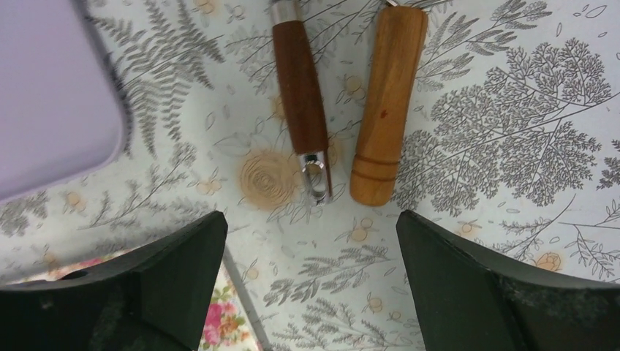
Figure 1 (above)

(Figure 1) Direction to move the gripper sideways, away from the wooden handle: left.
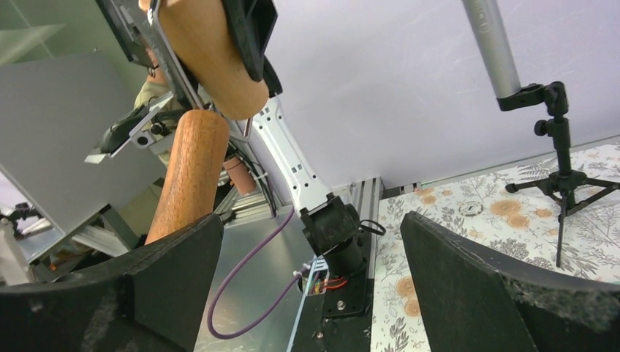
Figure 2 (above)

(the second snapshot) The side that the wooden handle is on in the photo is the left.
